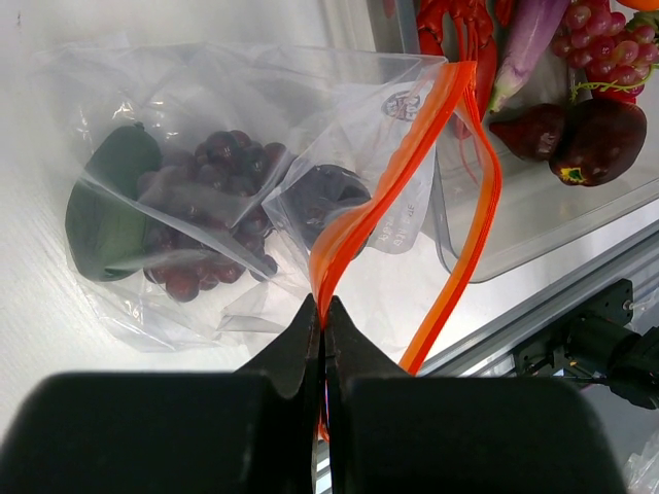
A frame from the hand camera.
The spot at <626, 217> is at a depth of 50 centimeters.
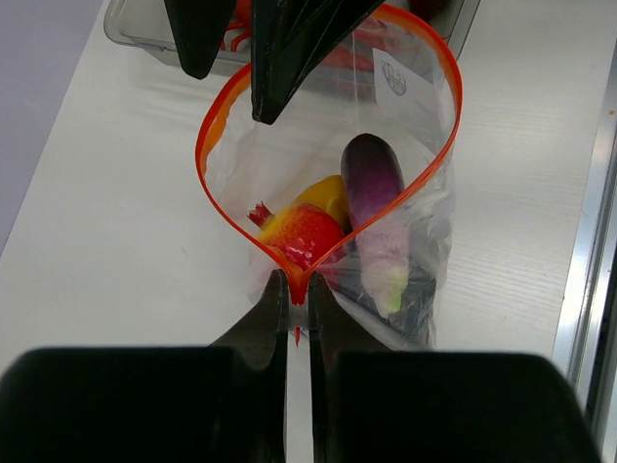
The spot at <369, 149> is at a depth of 29 centimeters.
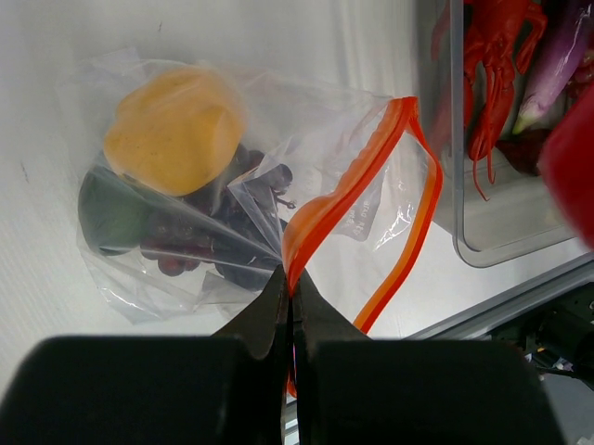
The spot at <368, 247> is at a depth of 40 centimeters.
